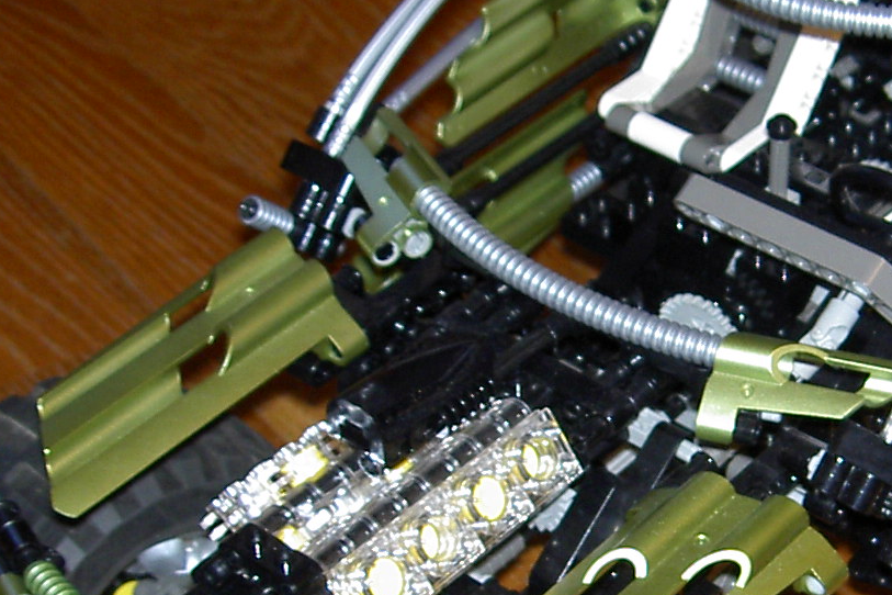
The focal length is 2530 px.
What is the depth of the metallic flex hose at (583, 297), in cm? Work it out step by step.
Opposite edges: (413, 205), (712, 364)
Actual span ≈ 7.6 cm
Span in the image = √((712 − 413)² + (364 − 205)²) = 339 px
Depth = focal length × actual span ÷ span in the image = 2530 × 7.6 ÷ 339 = 56.7 cm
